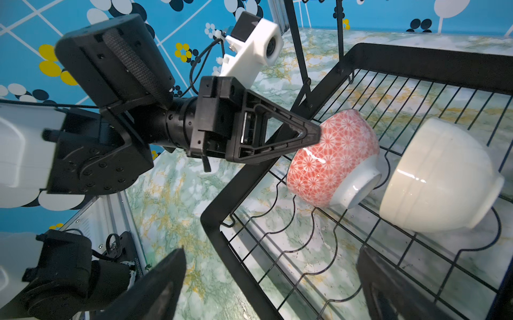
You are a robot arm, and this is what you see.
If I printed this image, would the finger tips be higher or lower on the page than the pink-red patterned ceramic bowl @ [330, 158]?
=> Lower.
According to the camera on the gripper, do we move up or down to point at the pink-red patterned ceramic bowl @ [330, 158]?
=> Up.
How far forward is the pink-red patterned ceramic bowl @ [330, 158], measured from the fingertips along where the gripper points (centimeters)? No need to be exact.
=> About 9 centimeters.
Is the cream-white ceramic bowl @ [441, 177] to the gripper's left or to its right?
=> Right.
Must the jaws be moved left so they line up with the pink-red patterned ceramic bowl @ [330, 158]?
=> Nope.
